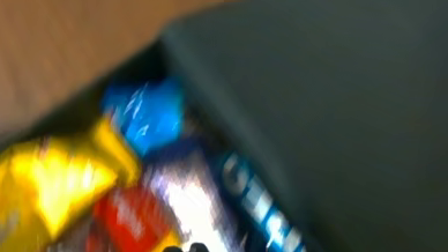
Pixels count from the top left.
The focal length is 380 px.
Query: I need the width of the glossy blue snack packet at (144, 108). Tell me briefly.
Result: Best guess: 3.8 centimeters.
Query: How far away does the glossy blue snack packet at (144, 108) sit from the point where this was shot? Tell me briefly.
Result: 20.0 centimeters or so.
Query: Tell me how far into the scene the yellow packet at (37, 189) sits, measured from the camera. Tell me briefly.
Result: Approximately 18.4 centimeters.
